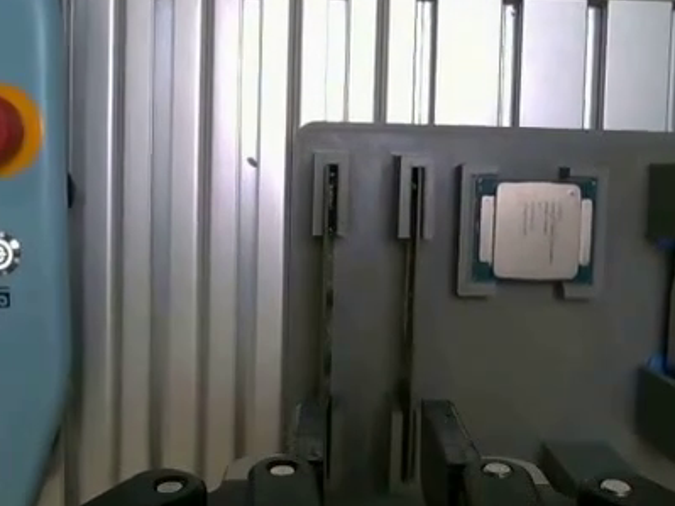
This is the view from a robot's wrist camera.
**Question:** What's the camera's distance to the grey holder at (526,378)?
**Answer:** The camera is 0.311 m from the grey holder at (526,378).

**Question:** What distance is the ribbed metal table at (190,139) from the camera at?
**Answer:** 0.303 m.

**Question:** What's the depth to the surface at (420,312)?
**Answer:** Somewhere near 0.306 m.

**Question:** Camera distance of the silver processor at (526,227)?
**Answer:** That's 0.291 m.

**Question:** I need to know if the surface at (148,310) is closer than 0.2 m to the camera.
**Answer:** No.

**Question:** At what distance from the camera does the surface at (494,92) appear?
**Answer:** About 0.305 m.

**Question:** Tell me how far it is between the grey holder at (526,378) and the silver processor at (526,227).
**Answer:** Roughly 0.071 m.

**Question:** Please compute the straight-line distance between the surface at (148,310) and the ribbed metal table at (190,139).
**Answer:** approx 0.082 m

